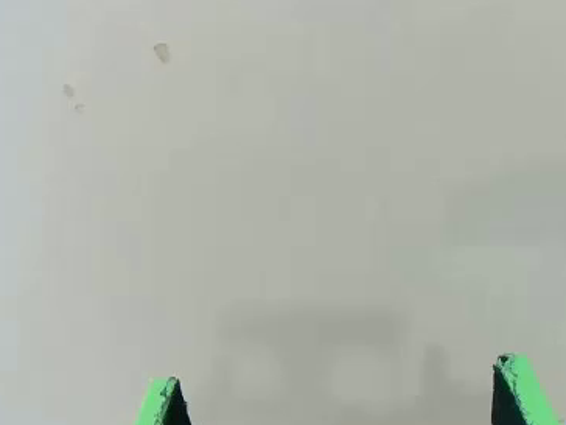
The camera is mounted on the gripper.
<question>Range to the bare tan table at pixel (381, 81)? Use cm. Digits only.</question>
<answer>25.9</answer>
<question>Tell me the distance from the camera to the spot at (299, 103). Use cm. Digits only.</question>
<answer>26.6</answer>
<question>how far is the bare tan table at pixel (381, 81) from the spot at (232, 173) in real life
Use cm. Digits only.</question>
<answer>8.3</answer>
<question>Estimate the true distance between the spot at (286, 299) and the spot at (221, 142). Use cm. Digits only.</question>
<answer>8.2</answer>
